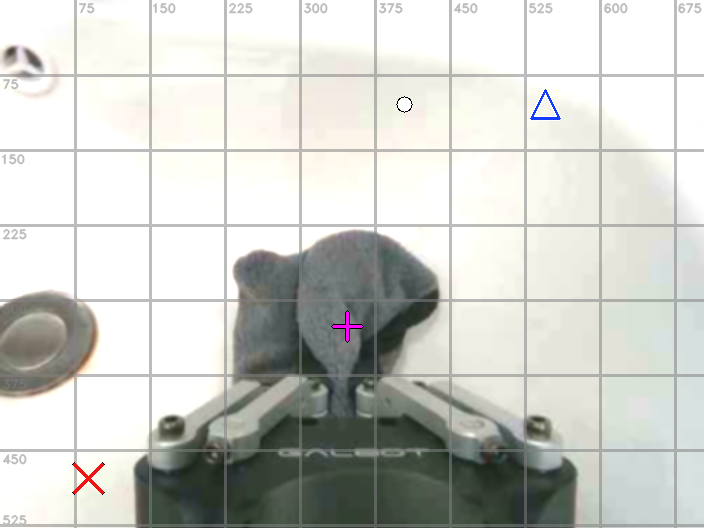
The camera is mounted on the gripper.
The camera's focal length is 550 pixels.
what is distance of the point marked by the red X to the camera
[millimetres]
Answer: 229
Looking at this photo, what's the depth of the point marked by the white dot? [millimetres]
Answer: 245
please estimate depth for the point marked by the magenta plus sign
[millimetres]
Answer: 184
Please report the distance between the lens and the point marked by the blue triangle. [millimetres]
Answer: 221
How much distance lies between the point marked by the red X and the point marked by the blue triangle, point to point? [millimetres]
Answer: 247
